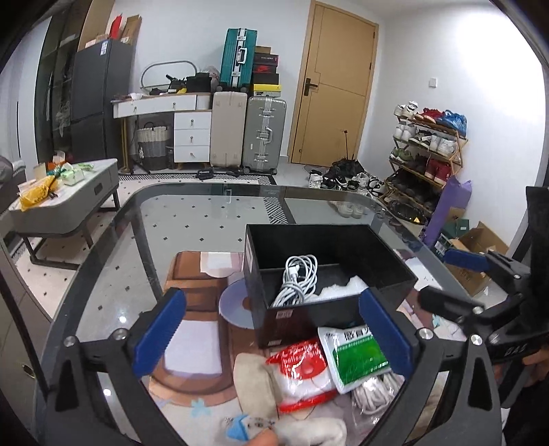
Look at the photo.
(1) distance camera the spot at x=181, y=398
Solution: 0.126 m.
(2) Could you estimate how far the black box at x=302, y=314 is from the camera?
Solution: 0.162 m.
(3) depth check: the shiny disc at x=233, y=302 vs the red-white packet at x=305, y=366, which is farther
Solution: The shiny disc.
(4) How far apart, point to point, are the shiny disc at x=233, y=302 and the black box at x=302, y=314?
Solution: 0.102 m.
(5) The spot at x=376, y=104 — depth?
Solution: 2.067 m.
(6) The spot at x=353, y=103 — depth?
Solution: 2.143 m.
